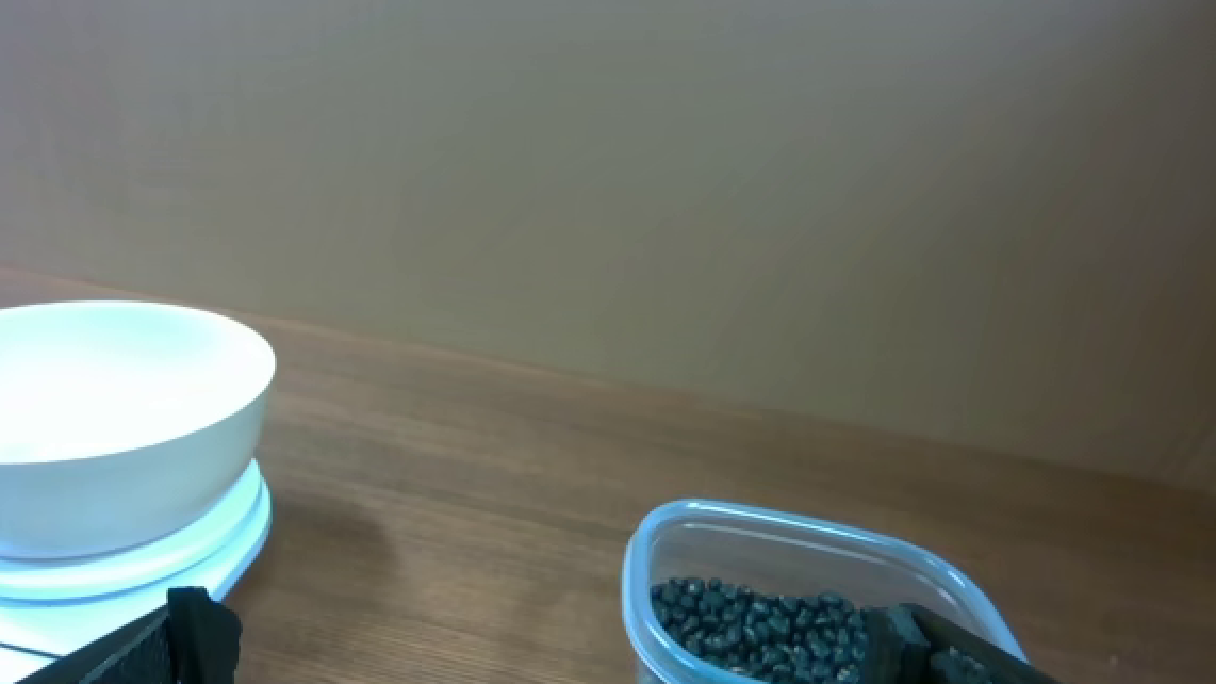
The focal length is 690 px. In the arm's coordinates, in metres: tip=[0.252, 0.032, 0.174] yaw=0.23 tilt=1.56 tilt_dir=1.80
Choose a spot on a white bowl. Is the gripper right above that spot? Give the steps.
White bowl: pixel (73, 412)
Spot straight below the gripper: below the image
Offset right in the image ≈ -0.249 m
Offset up in the image ≈ 0.263 m
Image right, in the arm's axes = (cos(yaw), sin(yaw)) = (cos(0.23), sin(0.23)) = (0.974, 0.228)
Image up, in the arm's axes = (-sin(yaw), cos(yaw)) = (-0.228, 0.974)
Move = offset right × image right + offset up × image up = -0.249 × (0.974, 0.228) + 0.263 × (-0.228, 0.974) = (-0.302, 0.199) m
Target = tip + move = (0.252, 0.032) + (-0.302, 0.199) = (-0.050, 0.231) m
Length of the move = √((-0.302)² + 0.199²) = 0.362 m
Lined up (within 0.02 m)? 0.362 ≥ 0.02, so no
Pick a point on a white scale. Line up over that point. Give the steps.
White scale: pixel (39, 606)
Spot straight below the gripper: below the image
Offset right in the image ≈ -0.194 m
Offset up in the image ≈ 0.148 m
Image right, in the arm's axes = (cos(yaw), sin(yaw)) = (cos(0.23), sin(0.23)) = (0.974, 0.228)
Image up, in the arm's axes = (-sin(yaw), cos(yaw)) = (-0.228, 0.974)
Move = offset right × image right + offset up × image up = -0.194 × (0.974, 0.228) + 0.148 × (-0.228, 0.974) = (-0.223, 0.100) m
Target = tip + move = (0.252, 0.032) + (-0.223, 0.100) = (0.029, 0.132) m
Length of the move = √((-0.223)² + 0.100²) = 0.244 m
Already lined up (within 0.02 m)? 0.244 ≥ 0.02, so no
